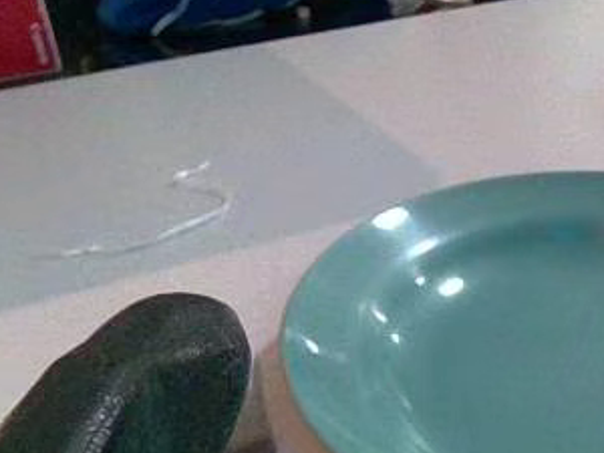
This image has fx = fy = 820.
In terms of depth, which comes first from the camera: the spot at (315, 176) or the spot at (222, 1)? Answer: The spot at (315, 176).
How far back from the lens is the spot at (222, 284)? Answer: 14.2 inches.
Determine whether the spot at (413, 423) or the spot at (166, 206) is closer to the camera. Answer: The spot at (413, 423).
I need to know which is nearer the camera, the spot at (538, 202) or the spot at (307, 23). Answer: The spot at (538, 202).
If I drew a straight line from the spot at (315, 176) to the spot at (538, 202), how long would it be? Answer: 6.1 inches.
Can you measure the spot at (222, 1) to the spot at (413, 423)? Answer: 25.1 inches.
